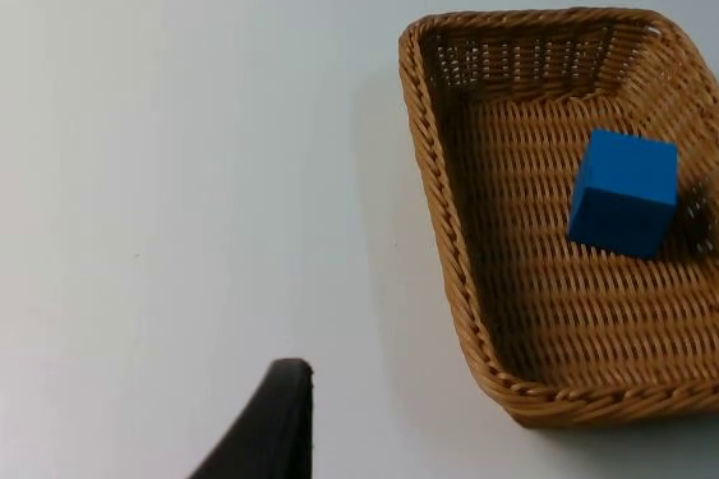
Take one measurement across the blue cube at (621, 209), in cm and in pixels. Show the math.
Real size ≈ 6.8 cm
Endpoints: (614, 250), (636, 137)
Apparent size = √((636 - 614)² + (250 - 137)²) = 115 px
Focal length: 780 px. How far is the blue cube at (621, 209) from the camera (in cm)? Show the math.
Depth = focal length · real size / apparent size = 780 · 6.8 / 115 = 46.1 cm
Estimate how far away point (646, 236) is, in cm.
45.8
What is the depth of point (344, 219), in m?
0.50
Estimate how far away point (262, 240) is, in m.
0.49
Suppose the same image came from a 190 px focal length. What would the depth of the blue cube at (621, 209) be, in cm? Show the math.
Depth = focal length · real size / apparent size = 190 · 6.8 / 115 = 11.2 cm
